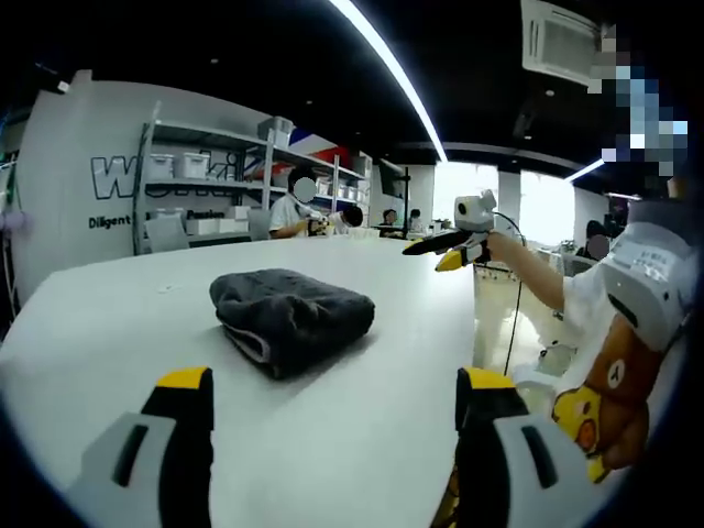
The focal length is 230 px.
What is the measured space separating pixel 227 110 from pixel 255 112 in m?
0.56

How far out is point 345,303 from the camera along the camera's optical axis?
0.953 feet

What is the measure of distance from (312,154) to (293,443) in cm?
452.6

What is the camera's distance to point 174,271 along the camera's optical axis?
59.1 cm

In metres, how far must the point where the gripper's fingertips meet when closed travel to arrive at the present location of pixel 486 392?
0.08

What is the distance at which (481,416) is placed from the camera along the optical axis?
61 mm

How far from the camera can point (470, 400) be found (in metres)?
0.07

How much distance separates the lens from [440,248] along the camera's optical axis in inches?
17.35

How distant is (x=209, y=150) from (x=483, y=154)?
233.17 inches

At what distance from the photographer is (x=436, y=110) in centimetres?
318.6

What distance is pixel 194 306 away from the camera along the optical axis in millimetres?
372

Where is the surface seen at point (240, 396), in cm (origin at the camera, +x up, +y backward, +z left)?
(-13.0, -18.7, 10.6)

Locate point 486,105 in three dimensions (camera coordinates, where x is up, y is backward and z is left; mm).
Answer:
(2636, -2568, -2298)

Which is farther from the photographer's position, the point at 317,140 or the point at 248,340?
the point at 317,140

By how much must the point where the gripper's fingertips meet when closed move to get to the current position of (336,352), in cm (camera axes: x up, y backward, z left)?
(-6.3, -16.4, 1.1)

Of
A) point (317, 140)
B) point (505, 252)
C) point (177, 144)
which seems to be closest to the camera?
point (505, 252)

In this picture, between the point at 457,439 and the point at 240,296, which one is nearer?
the point at 457,439

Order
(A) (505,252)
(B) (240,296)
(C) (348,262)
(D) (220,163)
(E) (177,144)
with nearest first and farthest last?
1. (B) (240,296)
2. (A) (505,252)
3. (C) (348,262)
4. (E) (177,144)
5. (D) (220,163)

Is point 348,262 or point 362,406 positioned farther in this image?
point 348,262

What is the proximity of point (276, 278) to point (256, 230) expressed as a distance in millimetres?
2056

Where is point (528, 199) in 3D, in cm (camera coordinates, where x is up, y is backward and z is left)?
(166.0, -427.6, -455.3)

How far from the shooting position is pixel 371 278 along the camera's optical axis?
26.48 inches

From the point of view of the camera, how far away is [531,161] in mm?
3983

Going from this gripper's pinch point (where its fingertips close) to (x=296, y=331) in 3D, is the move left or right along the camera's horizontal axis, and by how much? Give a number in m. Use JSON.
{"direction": "left", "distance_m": 0.048}

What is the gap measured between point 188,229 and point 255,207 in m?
1.12

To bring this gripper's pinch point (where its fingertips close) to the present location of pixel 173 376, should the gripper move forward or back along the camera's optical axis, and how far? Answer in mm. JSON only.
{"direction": "back", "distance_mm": 48}

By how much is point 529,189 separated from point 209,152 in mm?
6641
